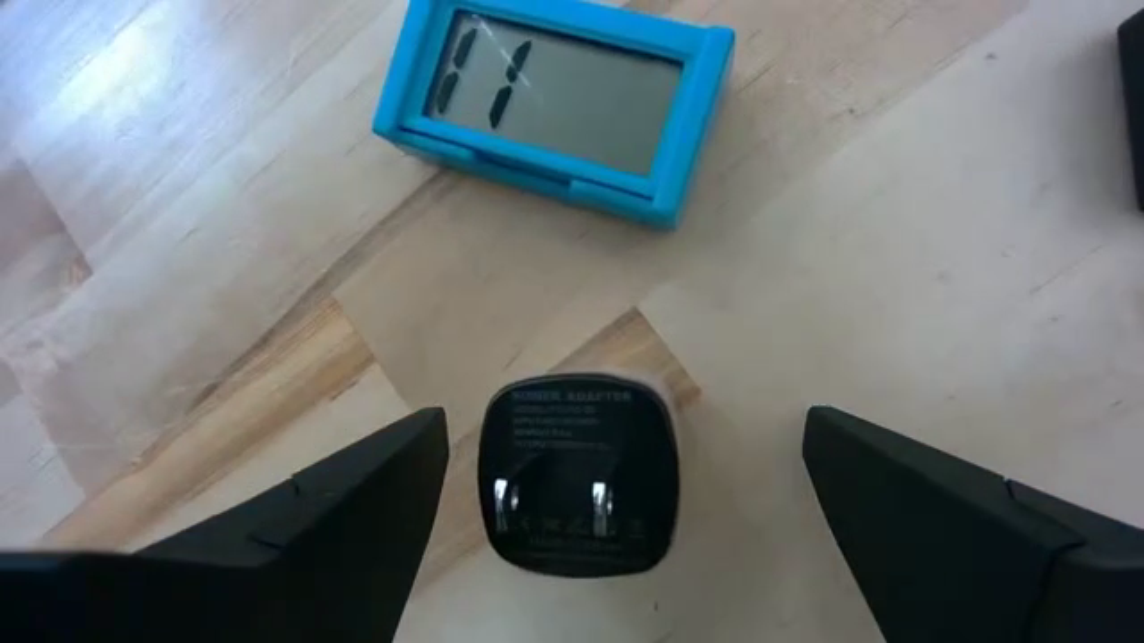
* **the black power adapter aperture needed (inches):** 1.2
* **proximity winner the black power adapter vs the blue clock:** black power adapter
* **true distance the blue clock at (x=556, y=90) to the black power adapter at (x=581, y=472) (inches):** 2.7
